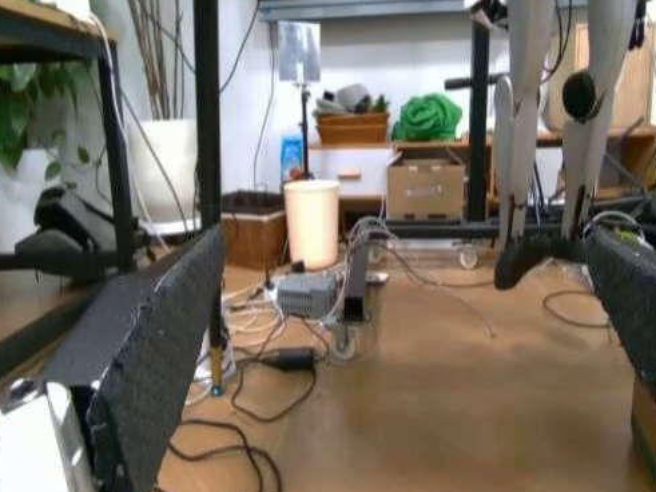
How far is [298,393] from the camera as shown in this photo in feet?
3.458

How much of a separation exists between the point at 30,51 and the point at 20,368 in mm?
803

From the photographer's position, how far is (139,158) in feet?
7.379

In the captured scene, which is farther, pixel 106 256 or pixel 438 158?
pixel 438 158

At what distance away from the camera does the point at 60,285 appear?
186.2 centimetres

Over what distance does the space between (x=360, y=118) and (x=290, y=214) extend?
24.68 inches

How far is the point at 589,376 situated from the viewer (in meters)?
1.021

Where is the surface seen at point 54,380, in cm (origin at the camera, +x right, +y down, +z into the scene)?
(-4.2, 1.5, 7.0)

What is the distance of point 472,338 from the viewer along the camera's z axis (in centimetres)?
123.1

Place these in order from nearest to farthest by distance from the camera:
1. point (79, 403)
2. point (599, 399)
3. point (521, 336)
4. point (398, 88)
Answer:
1. point (79, 403)
2. point (599, 399)
3. point (521, 336)
4. point (398, 88)

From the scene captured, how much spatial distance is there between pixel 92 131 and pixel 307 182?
1.447m

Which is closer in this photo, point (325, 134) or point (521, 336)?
point (521, 336)

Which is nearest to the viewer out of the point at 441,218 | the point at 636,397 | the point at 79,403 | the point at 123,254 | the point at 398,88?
the point at 79,403

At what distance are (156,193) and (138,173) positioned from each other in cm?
12.3

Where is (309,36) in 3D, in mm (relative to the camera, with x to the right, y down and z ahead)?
(-81, -731, 2017)

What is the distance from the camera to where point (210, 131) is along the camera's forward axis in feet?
2.972

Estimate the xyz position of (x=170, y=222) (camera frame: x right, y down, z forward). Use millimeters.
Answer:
(-804, -91, 2299)

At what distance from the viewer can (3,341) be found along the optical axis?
118.5 centimetres

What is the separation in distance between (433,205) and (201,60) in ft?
4.395

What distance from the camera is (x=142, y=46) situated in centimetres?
234.1

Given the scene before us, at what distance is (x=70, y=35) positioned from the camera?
1362mm

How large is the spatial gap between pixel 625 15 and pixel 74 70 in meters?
2.581

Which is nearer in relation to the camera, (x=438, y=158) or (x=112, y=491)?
(x=112, y=491)
